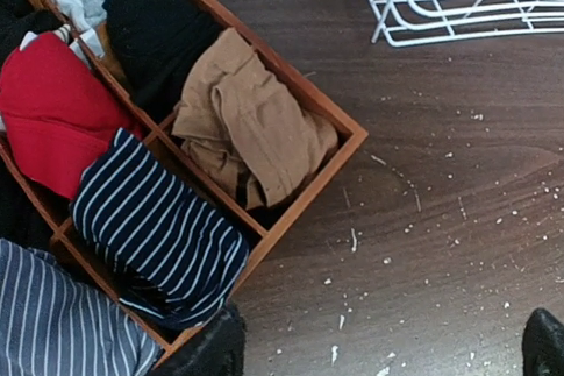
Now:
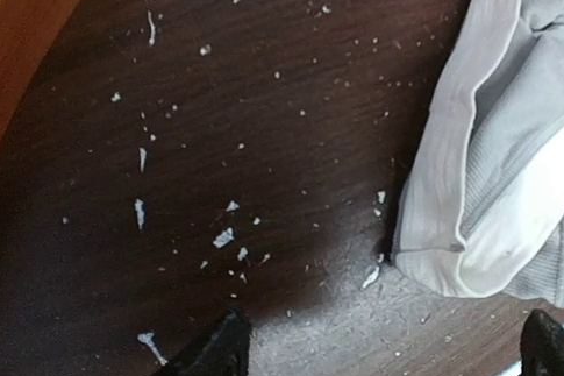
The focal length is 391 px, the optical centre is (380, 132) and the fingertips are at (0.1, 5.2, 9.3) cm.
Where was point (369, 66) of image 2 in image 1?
[476, 279]
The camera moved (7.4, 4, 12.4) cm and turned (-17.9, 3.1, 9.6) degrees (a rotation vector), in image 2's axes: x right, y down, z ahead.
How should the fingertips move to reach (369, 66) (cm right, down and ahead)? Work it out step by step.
Same point in image 1: (476, 279)
Lens distortion: too large to triangulate
Estimated depth ≈ 18.2 cm
Right of the camera = (x − centre x) × depth / focal length = (369 − 380) × 18.2 / 391 = -0.5 cm
Down from the camera = (y − centre y) × depth / focal length = (66 − 132) × 18.2 / 391 = -3.1 cm
Offset = (right, down, depth) − fingertips = (-0.5, -3.1, 18.2) − (0.1, 5.2, 9.3) = (-0.6, -8.3, 8.9) cm
Would the fingertips close on that exact spot? no
